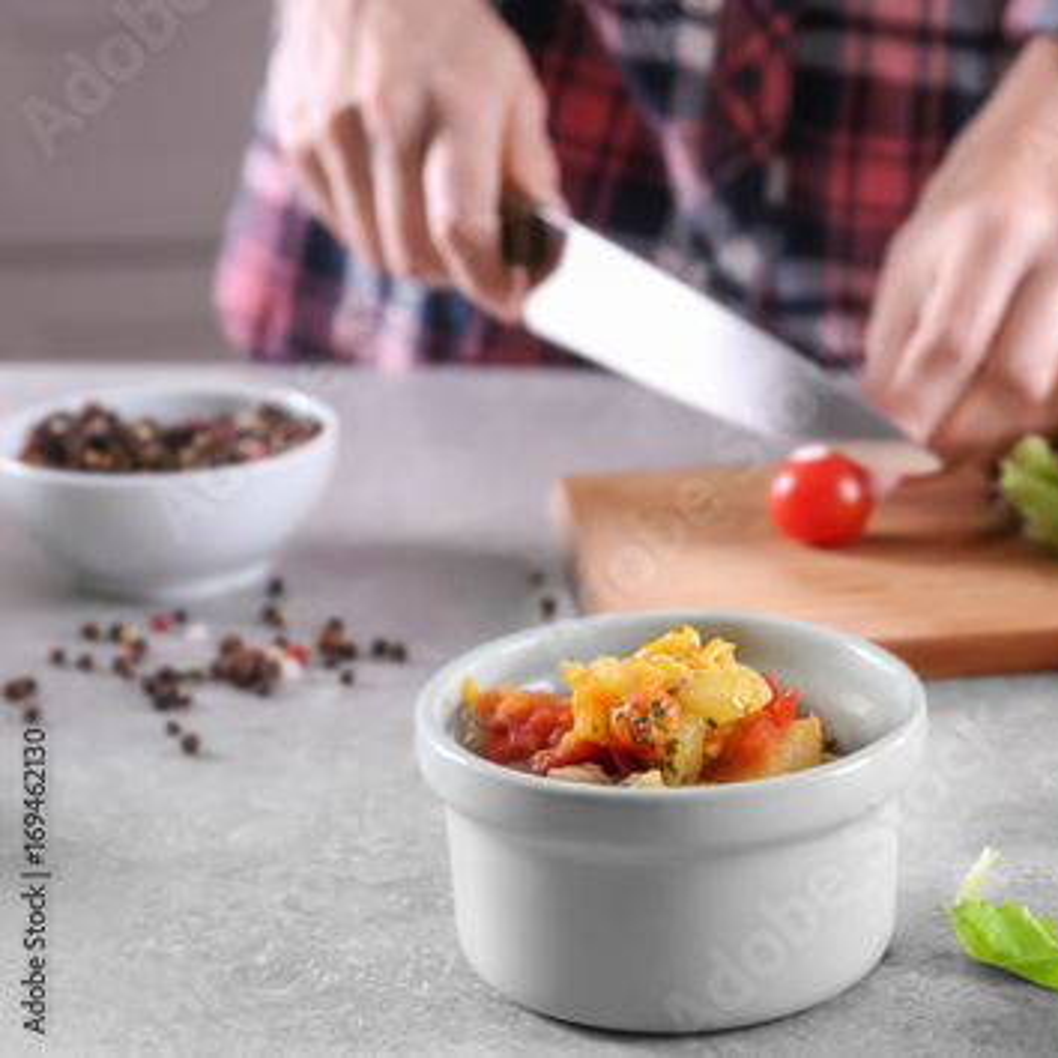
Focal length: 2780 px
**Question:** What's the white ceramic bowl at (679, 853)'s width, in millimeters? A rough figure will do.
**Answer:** Around 85 mm

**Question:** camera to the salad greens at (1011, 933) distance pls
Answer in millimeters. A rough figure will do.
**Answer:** Around 547 mm

